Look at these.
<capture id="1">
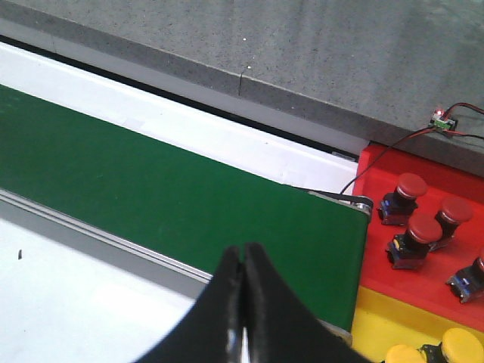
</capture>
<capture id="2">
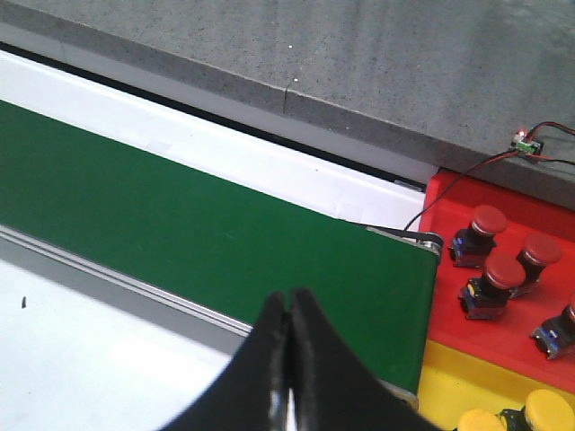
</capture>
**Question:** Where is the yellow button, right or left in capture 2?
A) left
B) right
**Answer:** B

